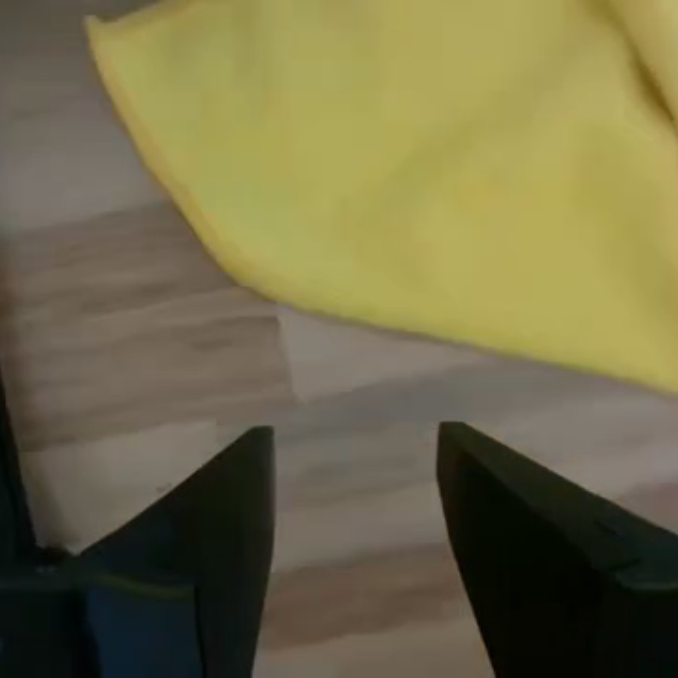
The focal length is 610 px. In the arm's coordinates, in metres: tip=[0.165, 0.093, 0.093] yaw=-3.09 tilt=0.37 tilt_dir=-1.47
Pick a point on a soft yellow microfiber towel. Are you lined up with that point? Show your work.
Soft yellow microfiber towel: pixel (569, 181)
Going straight down, the gripper lands at: (333, 404)
Gap right in the image: about 0.080 m
Gap up in the image: about 0.076 m
Image right, in the arm's axes = (cos(yaw), sin(yaw)) = (cos(-3.09), sin(-3.09)) = (-0.999, -0.052)
Image up, in the arm's axes = (-sin(yaw), cos(yaw)) = (0.052, -0.999)
Move = gap right * image right + gap up * image up = 0.080 * (-0.999, -0.052) + 0.076 * (0.052, -0.999) = (-0.076, -0.080) m
Target = tip + move = (0.165, 0.093) + (-0.076, -0.080) = (0.089, 0.013) m
Length of the move = sqrt((-0.076)^2 + (-0.080)^2) = 0.110 m
Lined up (within 0.02 m)? 0.110 >= 0.02, so no
